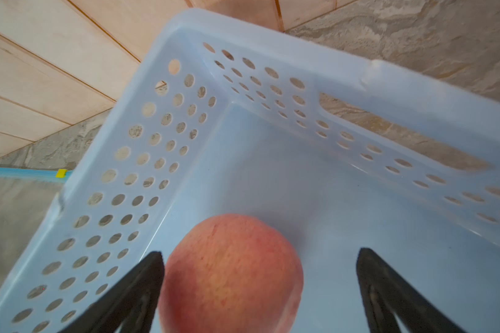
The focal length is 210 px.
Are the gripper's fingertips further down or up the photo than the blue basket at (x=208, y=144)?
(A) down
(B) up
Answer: (A) down
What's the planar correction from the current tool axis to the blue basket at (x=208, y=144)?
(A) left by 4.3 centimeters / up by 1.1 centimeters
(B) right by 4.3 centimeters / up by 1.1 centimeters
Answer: (A) left by 4.3 centimeters / up by 1.1 centimeters
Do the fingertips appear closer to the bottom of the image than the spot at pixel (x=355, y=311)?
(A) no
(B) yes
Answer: (A) no
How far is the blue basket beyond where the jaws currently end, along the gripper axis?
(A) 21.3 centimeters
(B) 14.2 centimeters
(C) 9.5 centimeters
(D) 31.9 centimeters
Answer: (C) 9.5 centimeters
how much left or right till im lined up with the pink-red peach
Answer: left by 1.1 centimeters
